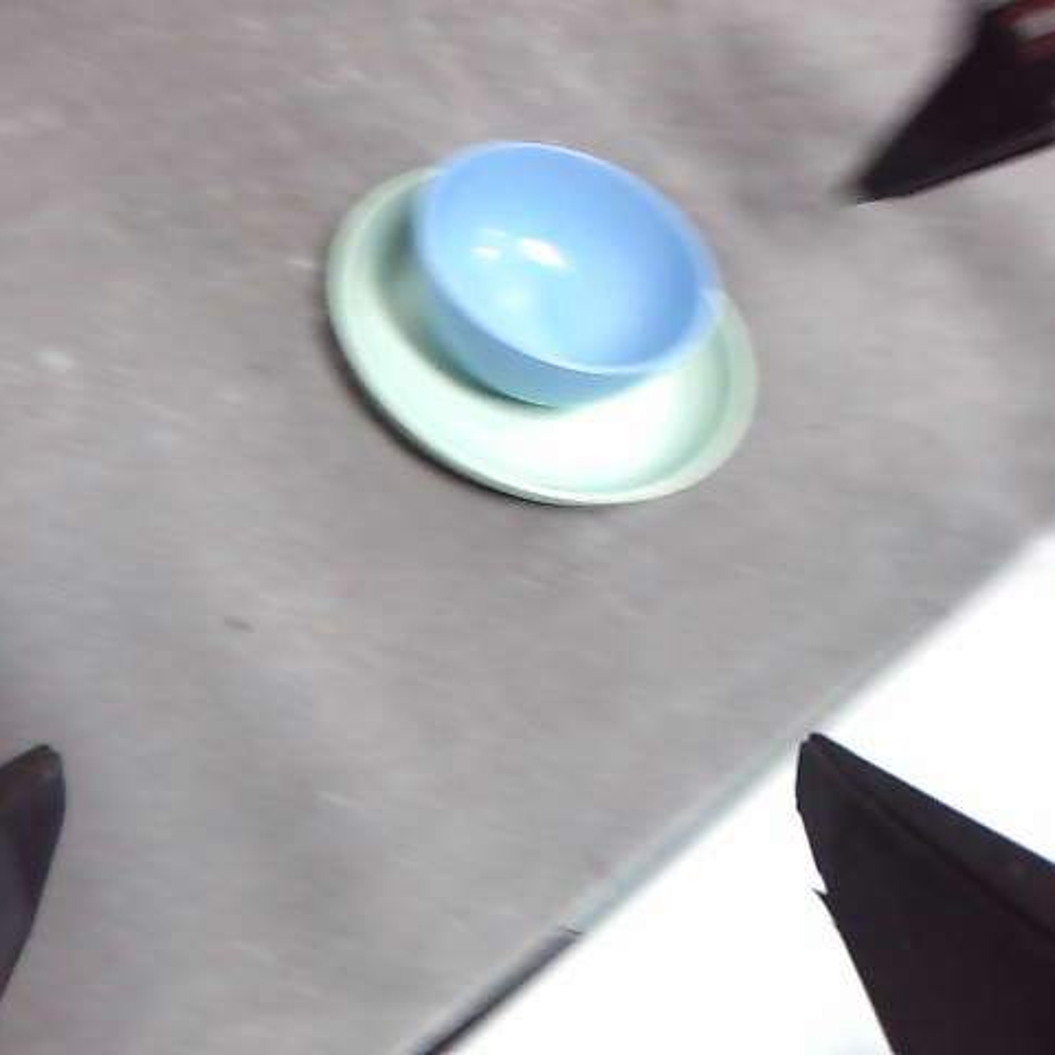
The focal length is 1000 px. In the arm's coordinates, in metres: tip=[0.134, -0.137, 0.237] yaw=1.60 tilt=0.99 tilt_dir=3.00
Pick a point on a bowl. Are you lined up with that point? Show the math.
Bowl: pixel (561, 264)
Spot straight below the gripper: (255, 1043)
Offset right in the picture ≈ 0.110 m
Offset up in the picture ≈ 0.338 m
Picture right, in the arm's axes = (cos(yaw), sin(yaw)) = (cos(1.60), sin(1.60)) = (-0.029, 1.000)
Picture up, in the arm's axes = (-sin(yaw), cos(yaw)) = (-1.000, -0.029)
Move = offset right × picture right + offset up × picture up = 0.110 × (-0.029, 1.000) + 0.338 × (-1.000, -0.029) = (-0.341, 0.100) m
Target = tip + move = (0.134, -0.137) + (-0.341, 0.100) = (-0.207, -0.037) m
Distance to move = √((-0.341)² + 0.100²) = 0.355 m
Lined up (within 0.02 m)? 0.355 ≥ 0.02, so no
